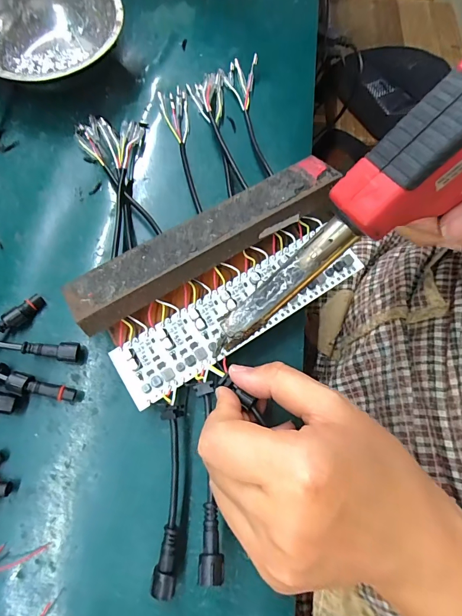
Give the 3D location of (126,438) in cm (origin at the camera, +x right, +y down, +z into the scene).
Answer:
(-6.6, 8.2, 21.9)

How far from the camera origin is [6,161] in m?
0.271

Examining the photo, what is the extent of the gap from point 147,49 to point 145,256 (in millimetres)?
242

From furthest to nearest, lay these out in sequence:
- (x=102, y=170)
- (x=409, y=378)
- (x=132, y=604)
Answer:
(x=102, y=170), (x=409, y=378), (x=132, y=604)

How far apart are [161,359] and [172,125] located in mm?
203

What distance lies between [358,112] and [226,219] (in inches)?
18.57

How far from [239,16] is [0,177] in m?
0.271

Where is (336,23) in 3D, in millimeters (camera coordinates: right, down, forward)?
(211, -570, 676)

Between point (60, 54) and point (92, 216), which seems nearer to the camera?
point (92, 216)

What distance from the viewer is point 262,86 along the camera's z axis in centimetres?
30.9

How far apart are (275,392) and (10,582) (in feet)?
0.594

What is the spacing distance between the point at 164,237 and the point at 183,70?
0.645ft

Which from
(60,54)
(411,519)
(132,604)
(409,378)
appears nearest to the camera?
(411,519)

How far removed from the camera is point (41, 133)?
0.925ft

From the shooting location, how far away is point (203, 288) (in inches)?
8.96

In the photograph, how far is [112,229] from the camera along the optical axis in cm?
25.8

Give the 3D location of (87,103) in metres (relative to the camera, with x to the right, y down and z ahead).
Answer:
(-0.125, -0.179, 0.289)

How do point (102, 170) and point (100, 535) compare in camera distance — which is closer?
point (100, 535)

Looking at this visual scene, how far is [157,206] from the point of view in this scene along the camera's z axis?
0.877 ft

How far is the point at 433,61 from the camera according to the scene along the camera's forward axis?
0.539 metres

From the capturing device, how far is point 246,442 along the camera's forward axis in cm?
15.1

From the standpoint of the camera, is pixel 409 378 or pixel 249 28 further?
pixel 249 28

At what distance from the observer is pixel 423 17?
673mm
